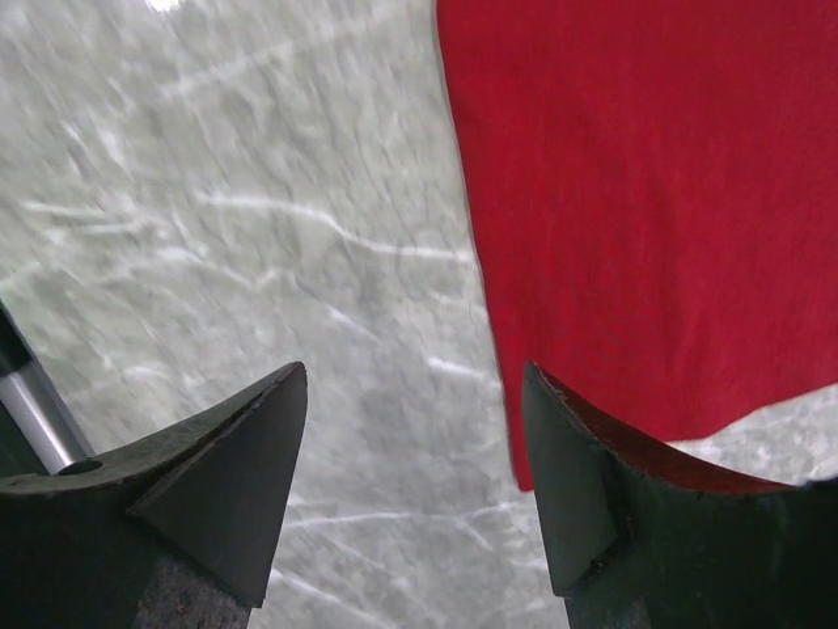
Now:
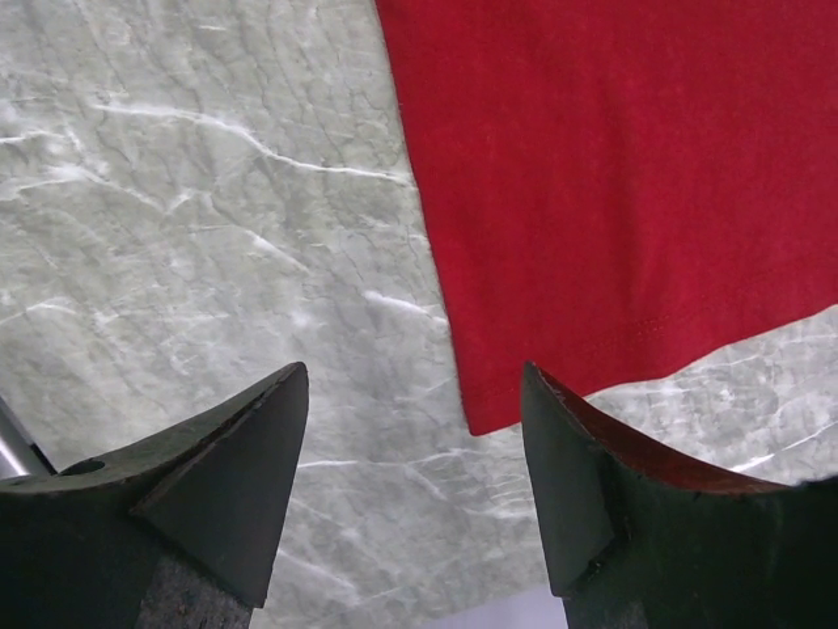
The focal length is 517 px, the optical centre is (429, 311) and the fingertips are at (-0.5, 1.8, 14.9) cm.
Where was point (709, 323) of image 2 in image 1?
[746, 387]
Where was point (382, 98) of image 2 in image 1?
[453, 189]
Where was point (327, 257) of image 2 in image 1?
[396, 328]
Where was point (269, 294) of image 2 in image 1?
[340, 360]
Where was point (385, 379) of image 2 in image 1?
[442, 438]
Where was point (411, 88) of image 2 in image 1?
[479, 180]
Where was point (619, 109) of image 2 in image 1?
[665, 198]
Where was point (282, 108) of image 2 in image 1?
[363, 198]
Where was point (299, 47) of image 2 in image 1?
[381, 147]
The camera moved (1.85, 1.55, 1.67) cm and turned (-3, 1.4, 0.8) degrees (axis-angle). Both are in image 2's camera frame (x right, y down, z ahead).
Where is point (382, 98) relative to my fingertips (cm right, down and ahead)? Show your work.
Same point in image 1: (453, 189)
Lens distortion: small
Corrected for the turn = (453, 189) rotated by (3, -1.4, -0.8) degrees = (439, 160)
Parallax in y = 160 - 98 = 62 px
Pixels from centre = 160 - 311 = -151 px
Depth = (focal length * move down - pixels from centre * move ahead) / parallax = (517 * 1.55 - (-151) * 1.67) / 62 = (801.35 - (-252.17)) / 62 = 1053.52 / 62 = 17.0 cm
Right of the camera = (x - centre x) * depth / focal length = (382 - 429) * 17.0 / 517 = -1.5 cm
Down from the camera = (y - centre y) * depth / focal length = (98 - 311) * 17.0 / 517 = -7.0 cm
Offset = (right, down, depth) - fingertips = (-1.5, -7.0, 17.0) - (-0.5, 1.8, 14.9) = (-1.0, -8.8, 2.1) cm
If I closed now, would that point be between the fingertips? no
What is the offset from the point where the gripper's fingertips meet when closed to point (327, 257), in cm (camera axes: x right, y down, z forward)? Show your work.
Same point in image 1: (396, 328)
Lens distortion: small
Corrected for the turn = (396, 328) rotated by (3, -1.4, -0.8) degrees = (383, 301)
Parallax in x = 383 - 327 = 56 px
Pixels from centre = 383 - 429 = -46 px
Depth = (focal length * move right - pixels from centre * move ahead) / parallax = (517 * 1.85 - (-46) * 1.67) / 56 = (956.45 - (-76.82)) / 56 = 1033.27 / 56 = 18.5 cm
Right of the camera = (x - centre x) * depth / focal length = (327 - 429) * 18.5 / 517 = -3.6 cm
Down from the camera = (y - centre y) * depth / focal length = (257 - 311) * 18.5 / 517 = -1.9 cm
Offset = (right, down, depth) - fingertips = (-3.6, -1.9, 18.5) - (-0.5, 1.8, 14.9) = (-3.1, -3.7, 3.6) cm
If I closed now, would that point be between the fingertips? no
